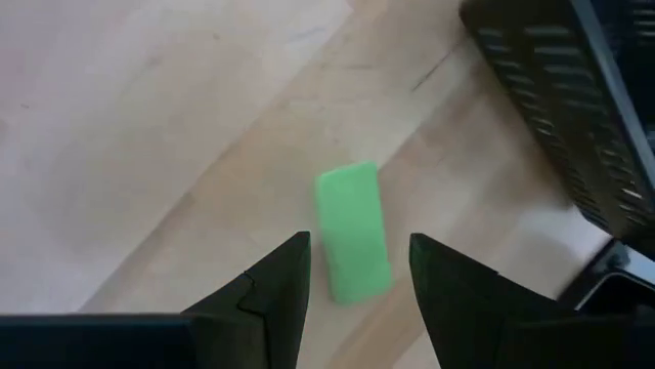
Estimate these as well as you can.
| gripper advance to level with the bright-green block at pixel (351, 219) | 1.3cm |
